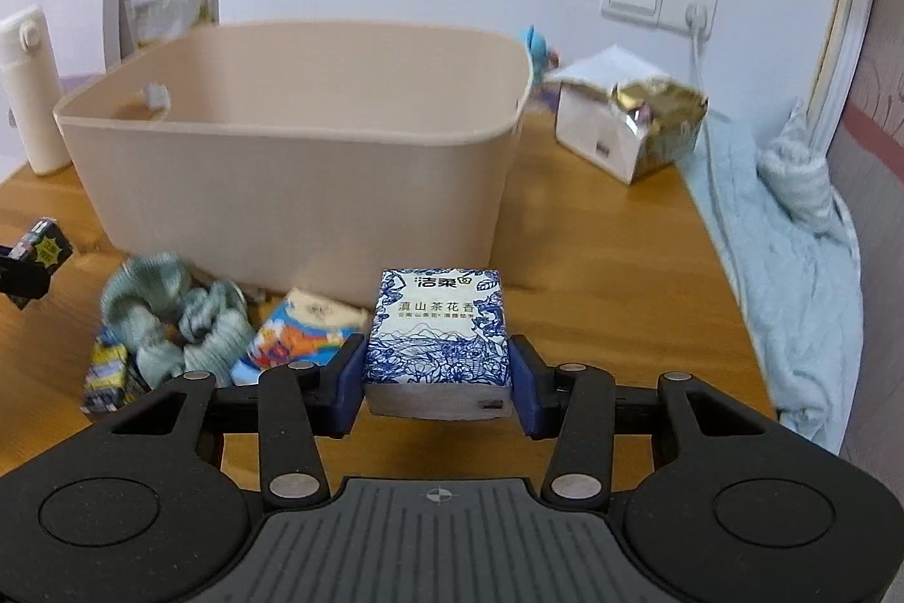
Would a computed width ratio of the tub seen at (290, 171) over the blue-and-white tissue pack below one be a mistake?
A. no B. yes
B
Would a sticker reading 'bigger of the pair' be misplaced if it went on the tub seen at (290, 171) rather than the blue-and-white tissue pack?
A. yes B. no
B
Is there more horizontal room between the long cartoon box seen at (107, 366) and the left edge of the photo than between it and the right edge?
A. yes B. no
B
